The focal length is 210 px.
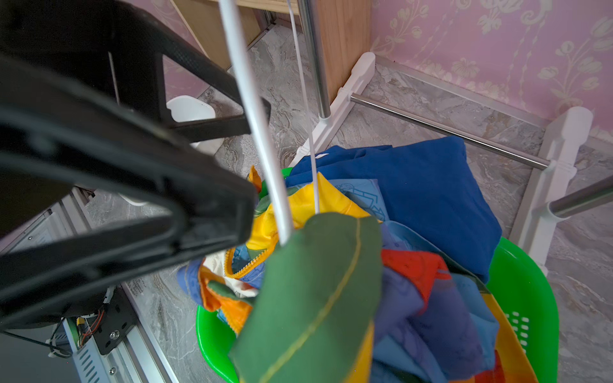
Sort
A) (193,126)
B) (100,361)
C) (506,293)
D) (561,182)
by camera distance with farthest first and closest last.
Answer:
(100,361), (561,182), (506,293), (193,126)

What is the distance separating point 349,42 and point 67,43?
455mm

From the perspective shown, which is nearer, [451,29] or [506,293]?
[506,293]

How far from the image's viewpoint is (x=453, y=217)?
0.20 m

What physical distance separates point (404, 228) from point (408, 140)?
0.29m

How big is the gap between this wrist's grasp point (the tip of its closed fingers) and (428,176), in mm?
186

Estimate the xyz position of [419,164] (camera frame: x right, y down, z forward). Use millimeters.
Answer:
(118, -23, 226)

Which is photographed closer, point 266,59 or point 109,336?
point 109,336

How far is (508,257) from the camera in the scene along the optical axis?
253 mm

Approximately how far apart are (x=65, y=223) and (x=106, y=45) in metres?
0.67

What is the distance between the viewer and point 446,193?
0.21 meters

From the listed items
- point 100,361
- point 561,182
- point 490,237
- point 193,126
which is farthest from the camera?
point 100,361

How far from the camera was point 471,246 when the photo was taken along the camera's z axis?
7.82 inches

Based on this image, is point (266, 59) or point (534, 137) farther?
point (266, 59)

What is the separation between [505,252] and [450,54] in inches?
15.14

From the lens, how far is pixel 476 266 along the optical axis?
0.640ft

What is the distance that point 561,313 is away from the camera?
292 millimetres

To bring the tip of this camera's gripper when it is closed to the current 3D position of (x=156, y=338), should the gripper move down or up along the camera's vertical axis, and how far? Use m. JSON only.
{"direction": "down", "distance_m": 0.197}

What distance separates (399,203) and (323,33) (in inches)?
11.76

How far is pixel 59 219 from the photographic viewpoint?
0.53 m

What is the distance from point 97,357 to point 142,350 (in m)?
0.09

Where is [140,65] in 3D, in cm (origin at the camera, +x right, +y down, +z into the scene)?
(-8.3, -5.7, 10.8)

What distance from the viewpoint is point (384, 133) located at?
1.475 feet

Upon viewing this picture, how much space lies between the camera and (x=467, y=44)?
1.349ft

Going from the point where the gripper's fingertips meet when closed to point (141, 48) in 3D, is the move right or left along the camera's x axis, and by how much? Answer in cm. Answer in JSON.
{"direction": "left", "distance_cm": 8.1}

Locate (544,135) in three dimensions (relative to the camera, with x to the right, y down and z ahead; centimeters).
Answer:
(42.5, -8.7, 38.3)

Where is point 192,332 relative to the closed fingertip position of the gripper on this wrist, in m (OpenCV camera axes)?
(-0.197, 0.182, 0.274)
